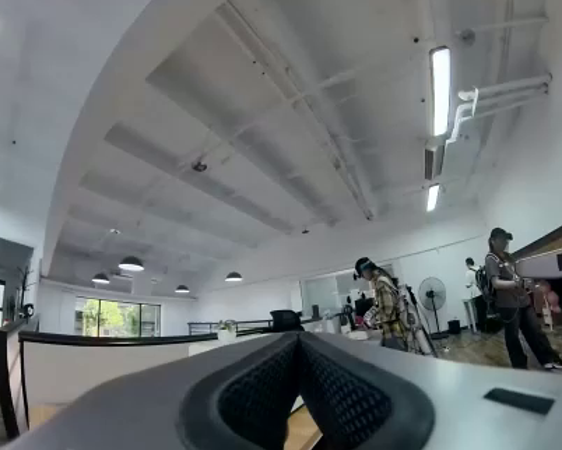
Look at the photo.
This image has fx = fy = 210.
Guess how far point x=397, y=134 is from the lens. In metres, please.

2.94 meters

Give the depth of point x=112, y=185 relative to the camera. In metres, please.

3.59 meters

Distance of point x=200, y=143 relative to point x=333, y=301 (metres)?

5.11 meters

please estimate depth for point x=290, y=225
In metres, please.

6.15 meters

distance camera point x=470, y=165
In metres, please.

3.20 meters

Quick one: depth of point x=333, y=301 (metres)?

5.67 meters

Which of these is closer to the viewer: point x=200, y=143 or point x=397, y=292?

point x=397, y=292

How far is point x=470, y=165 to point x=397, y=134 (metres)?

1.92 meters

